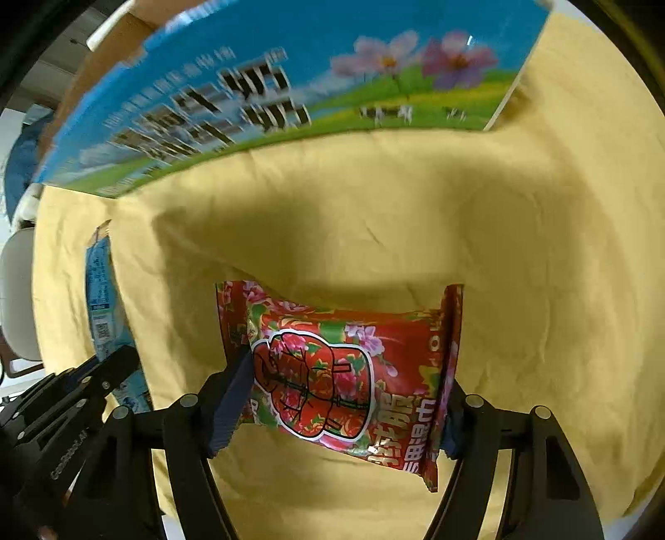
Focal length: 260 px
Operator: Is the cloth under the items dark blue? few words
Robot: No, it's yellow.
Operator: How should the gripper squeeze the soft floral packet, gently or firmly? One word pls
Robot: Gently
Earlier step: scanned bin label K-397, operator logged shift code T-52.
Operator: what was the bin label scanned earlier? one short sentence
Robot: The bin label scanned earlier was K-397.
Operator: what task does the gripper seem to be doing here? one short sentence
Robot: It seems to be picking up or placing a red floral packet on a yellow surface.
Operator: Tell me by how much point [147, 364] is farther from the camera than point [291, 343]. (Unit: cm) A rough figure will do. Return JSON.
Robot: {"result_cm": 5}
